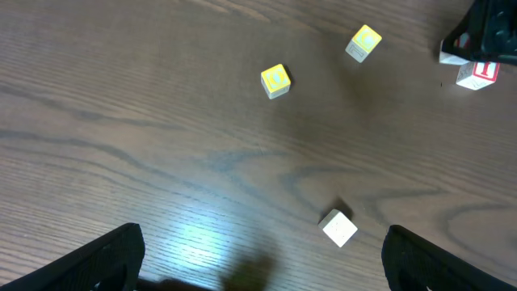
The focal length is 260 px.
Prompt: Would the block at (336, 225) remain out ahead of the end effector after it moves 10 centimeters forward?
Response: yes

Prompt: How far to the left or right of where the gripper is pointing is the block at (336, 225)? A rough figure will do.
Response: 9 centimeters to the right

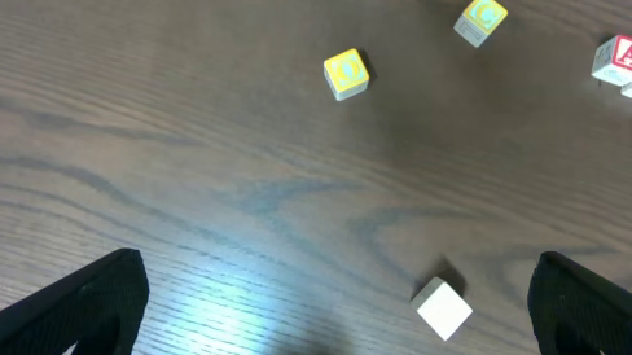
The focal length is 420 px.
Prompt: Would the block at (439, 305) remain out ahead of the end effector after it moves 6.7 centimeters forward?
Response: yes

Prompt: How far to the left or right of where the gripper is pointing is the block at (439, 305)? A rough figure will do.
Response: 8 centimeters to the right

